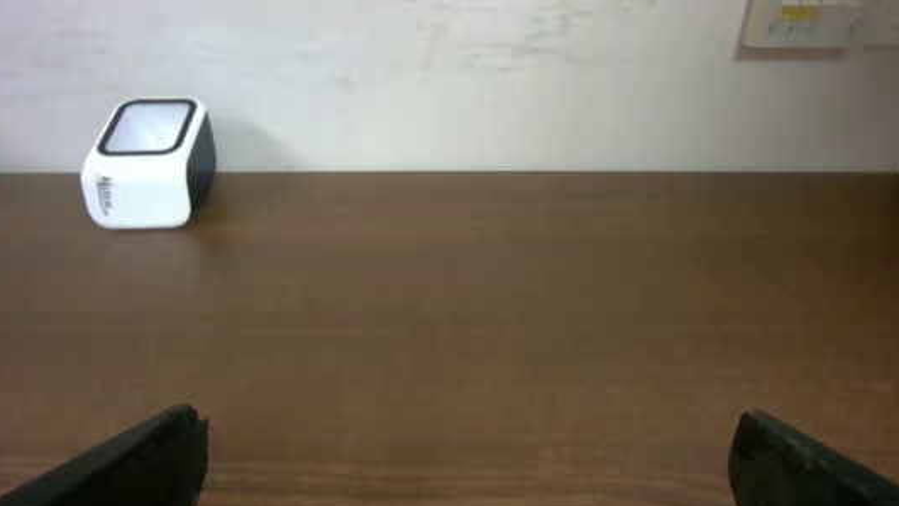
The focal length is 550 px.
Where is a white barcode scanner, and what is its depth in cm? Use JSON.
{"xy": [149, 168], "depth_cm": 48.1}
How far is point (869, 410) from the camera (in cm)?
33.0
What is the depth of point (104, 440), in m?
0.298
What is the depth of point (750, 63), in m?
0.605
